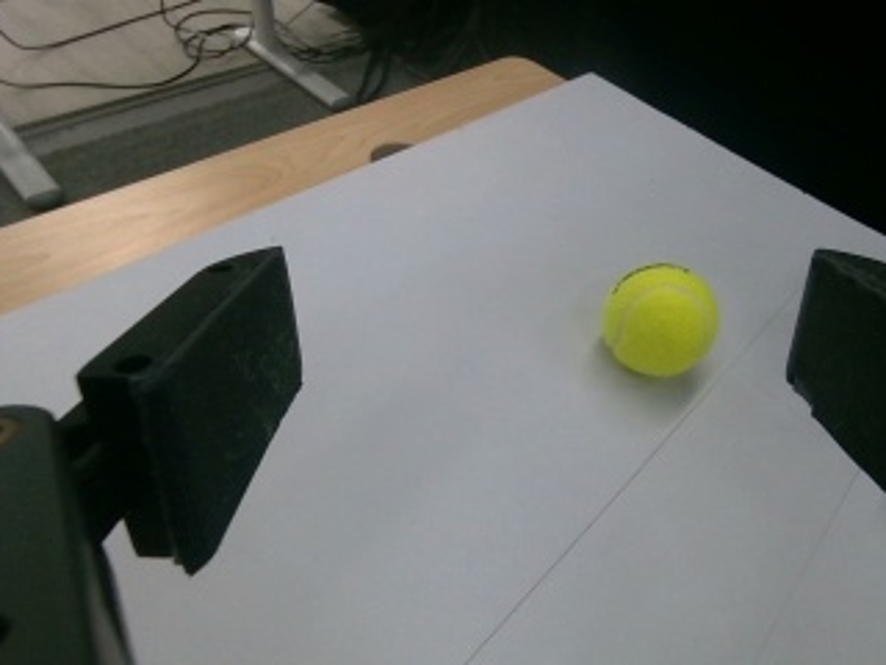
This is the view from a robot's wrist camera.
For a 1.6 inches opening, is the tennis ball narrow enough? Reply YES or NO. -> NO
